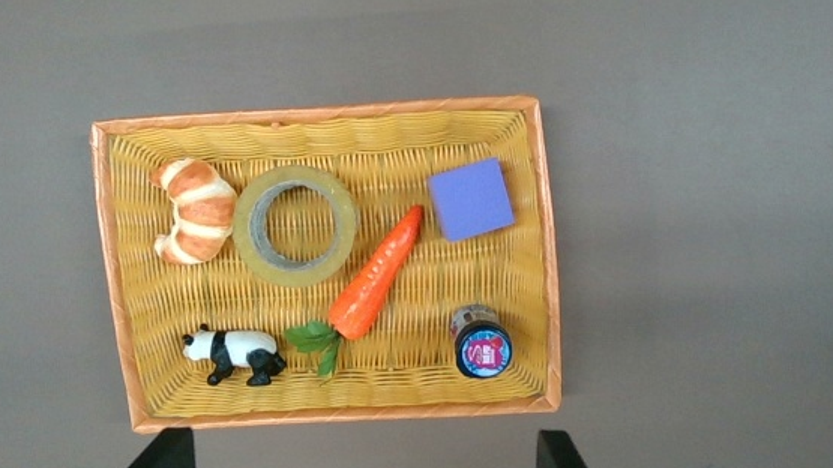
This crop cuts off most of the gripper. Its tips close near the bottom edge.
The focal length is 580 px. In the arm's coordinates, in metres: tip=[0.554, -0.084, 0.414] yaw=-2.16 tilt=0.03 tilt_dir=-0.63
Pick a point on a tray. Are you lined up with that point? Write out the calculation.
Tray: pixel (324, 113)
Where the gripper would land: (392, 287)
Offset right in the image ~ -0.054 m
Offset up in the image ~ 0.159 m
Image right, in the arm's axes = (cos(yaw), sin(yaw)) = (cos(-2.16), sin(-2.16)) = (-0.556, -0.831)
Image up, in the arm's axes = (-sin(yaw), cos(yaw)) = (0.831, -0.556)
Move = offset right * image right + offset up * image up = -0.054 * (-0.556, -0.831) + 0.159 * (0.831, -0.556) = (0.162, -0.044) m
New position = tip + move = (0.554, -0.084) + (0.162, -0.044) = (0.716, -0.128) m
Distance to move = sqrt(0.162**2 + (-0.044)**2) = 0.168 m
Lined up (within 0.02 m)? 0.168 >= 0.02, so no
